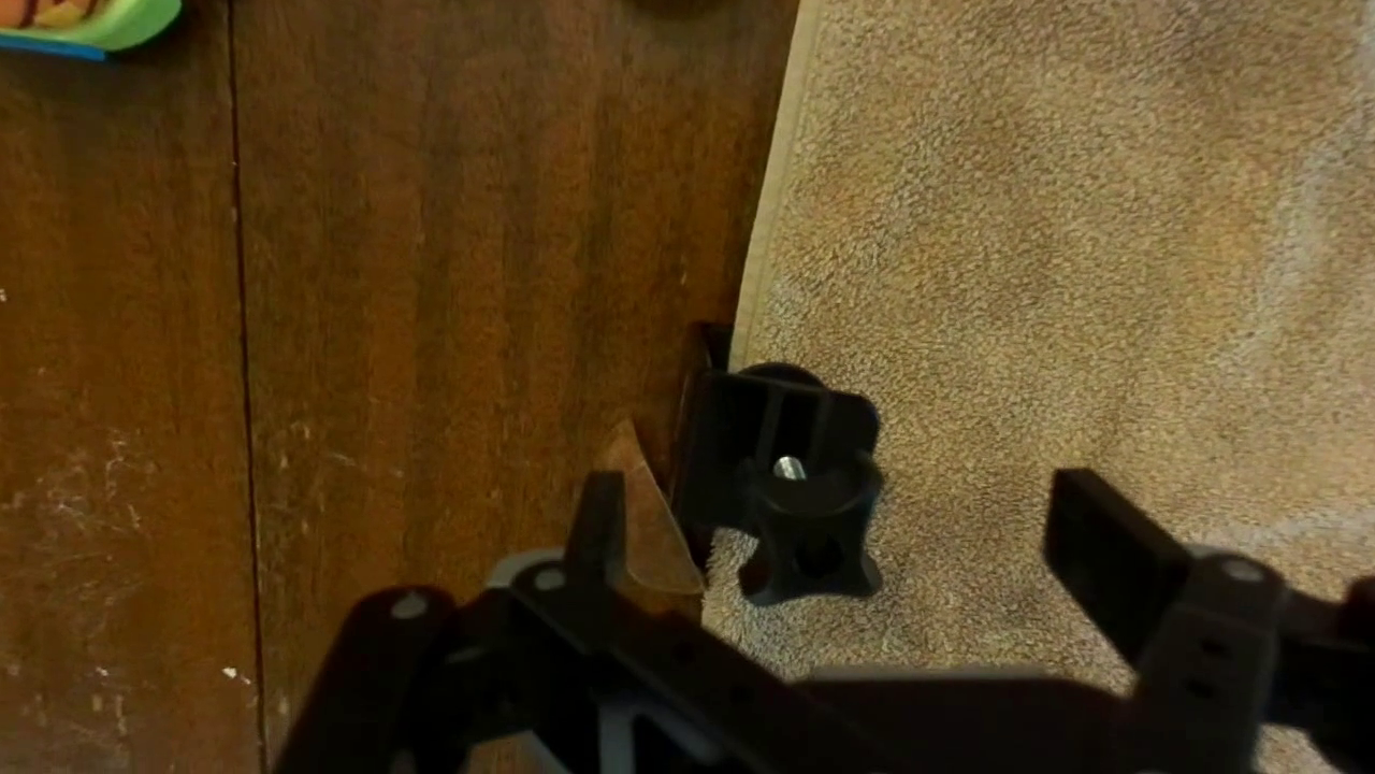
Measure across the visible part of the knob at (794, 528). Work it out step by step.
True span ≈ 3.4 cm
Opposite edges: (750, 528), (867, 528)
Apparent span = 867 − 750 = 117 px
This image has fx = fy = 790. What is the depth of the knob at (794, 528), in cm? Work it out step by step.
Distance = focal length × true span / apparent span = 790 × 3.4 / 117 = 23.0 cm
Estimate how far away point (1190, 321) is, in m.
0.278
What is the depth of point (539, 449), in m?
0.288
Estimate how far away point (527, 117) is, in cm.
25.6
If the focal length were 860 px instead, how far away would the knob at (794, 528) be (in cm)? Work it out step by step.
Distance = focal length × true span / apparent span = 860 × 3.4 / 117 = 25.0 cm
